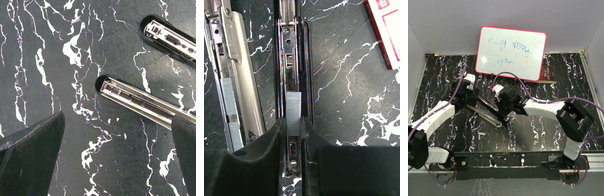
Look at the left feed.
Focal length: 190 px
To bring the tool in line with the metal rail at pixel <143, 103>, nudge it right.
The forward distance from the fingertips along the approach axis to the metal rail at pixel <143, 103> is 54 mm.
